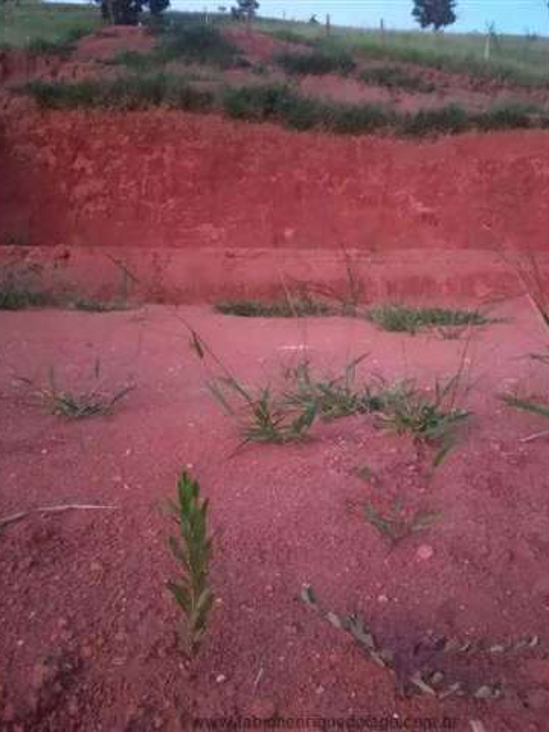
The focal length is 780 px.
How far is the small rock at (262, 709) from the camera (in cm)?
130.6
